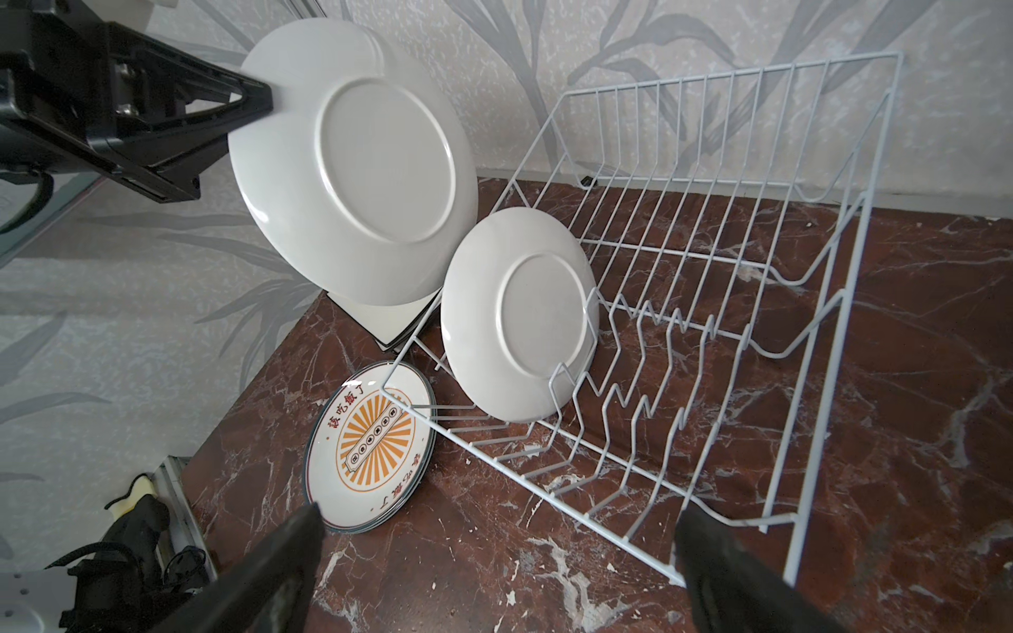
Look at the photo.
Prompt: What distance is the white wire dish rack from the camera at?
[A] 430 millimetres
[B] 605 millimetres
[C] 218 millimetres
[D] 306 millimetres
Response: [A] 430 millimetres

